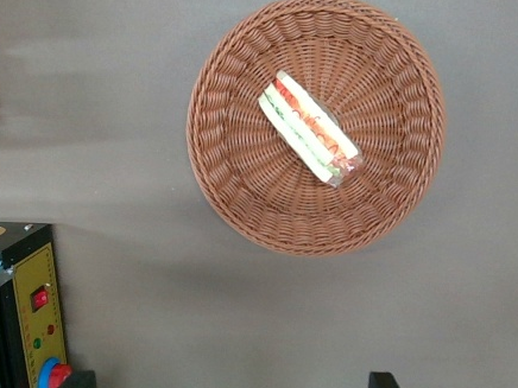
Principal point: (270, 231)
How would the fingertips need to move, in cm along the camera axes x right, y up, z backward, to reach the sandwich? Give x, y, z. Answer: [5.2, 16.1, -32.1]
